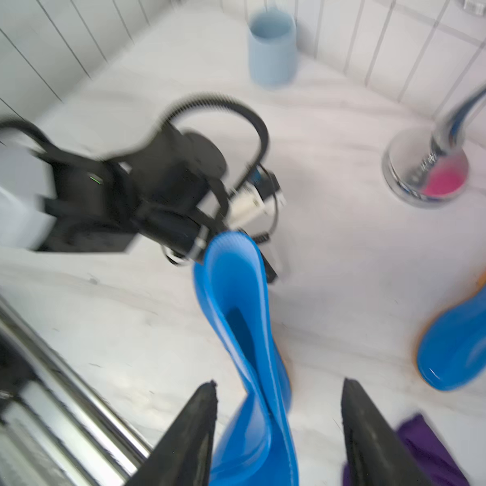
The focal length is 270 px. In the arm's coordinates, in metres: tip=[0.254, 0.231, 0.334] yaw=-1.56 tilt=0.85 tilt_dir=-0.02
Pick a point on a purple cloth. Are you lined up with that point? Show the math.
Purple cloth: pixel (435, 461)
Where the gripper would land if lowered straight down: (274, 371)
Offset right in the image ≈ 0.204 m
Offset up in the image ≈ -0.095 m
Image right, in the arm's axes = (cos(yaw), sin(yaw)) = (cos(-1.56), sin(-1.56)) = (0.011, -1.000)
Image up, in the arm's axes = (-sin(yaw), cos(yaw)) = (1.000, 0.011)
Move = offset right * image right + offset up * image up = 0.204 * (0.011, -1.000) + (-0.095) * (1.000, 0.011) = (-0.093, -0.205) m
New position = tip + move = (0.254, 0.231) + (-0.093, -0.205) = (0.161, 0.026) m
Distance to move = sqrt((-0.093)^2 + (-0.205)^2) = 0.225 m
Lined up (within 0.02 m)? 0.225 >= 0.02, so no
